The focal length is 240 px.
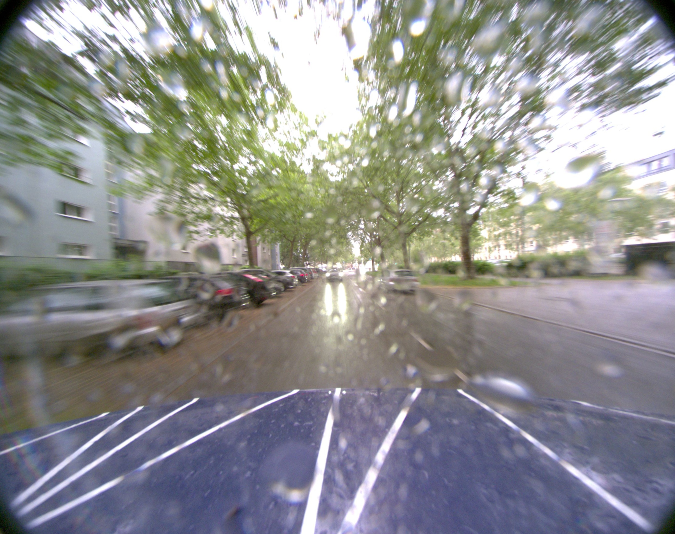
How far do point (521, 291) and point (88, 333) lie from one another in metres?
14.7

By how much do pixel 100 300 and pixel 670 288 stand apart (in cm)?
1724

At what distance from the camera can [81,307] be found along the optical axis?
4.24m

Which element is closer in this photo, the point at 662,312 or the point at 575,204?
the point at 662,312

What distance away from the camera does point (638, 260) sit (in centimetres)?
1340

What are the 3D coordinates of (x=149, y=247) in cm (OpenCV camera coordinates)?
(-1802, -209, 2253)

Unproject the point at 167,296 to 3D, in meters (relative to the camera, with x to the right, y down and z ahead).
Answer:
(-3.62, 0.57, 5.02)

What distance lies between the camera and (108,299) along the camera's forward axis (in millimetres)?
4143

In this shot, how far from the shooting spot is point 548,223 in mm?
30080

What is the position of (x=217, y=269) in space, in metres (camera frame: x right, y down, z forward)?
(-12.62, 0.00, 24.62)

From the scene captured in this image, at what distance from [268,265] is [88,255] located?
36.1 metres

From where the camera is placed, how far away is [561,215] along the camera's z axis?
2747 centimetres

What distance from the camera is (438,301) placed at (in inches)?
399

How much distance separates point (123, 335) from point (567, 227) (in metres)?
37.7

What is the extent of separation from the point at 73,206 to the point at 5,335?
18.8 meters

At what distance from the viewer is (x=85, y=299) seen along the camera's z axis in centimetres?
415

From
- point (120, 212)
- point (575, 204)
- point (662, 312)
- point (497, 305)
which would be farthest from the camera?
point (575, 204)

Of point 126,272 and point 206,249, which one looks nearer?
point 126,272

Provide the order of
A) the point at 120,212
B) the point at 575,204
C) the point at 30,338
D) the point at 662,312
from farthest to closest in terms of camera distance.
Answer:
the point at 575,204 > the point at 120,212 > the point at 662,312 > the point at 30,338

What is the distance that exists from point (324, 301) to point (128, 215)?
23088 millimetres

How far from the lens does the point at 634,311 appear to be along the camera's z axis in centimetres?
647

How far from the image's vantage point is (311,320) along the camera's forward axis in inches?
301

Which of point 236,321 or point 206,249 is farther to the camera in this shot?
point 206,249
